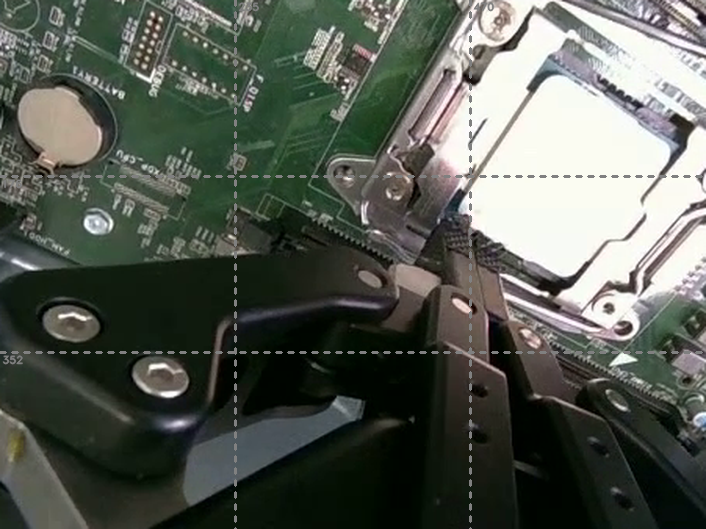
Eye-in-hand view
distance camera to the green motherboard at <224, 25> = 150 mm.
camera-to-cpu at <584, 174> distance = 150 mm.
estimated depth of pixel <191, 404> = 71 mm.
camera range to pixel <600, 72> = 142 mm.
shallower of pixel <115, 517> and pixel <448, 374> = Pixel <115, 517>.
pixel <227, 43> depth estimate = 152 mm.
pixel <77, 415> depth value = 69 mm.
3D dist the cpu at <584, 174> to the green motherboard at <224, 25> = 92 mm.
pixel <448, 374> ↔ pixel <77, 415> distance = 49 mm.
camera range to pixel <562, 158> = 149 mm.
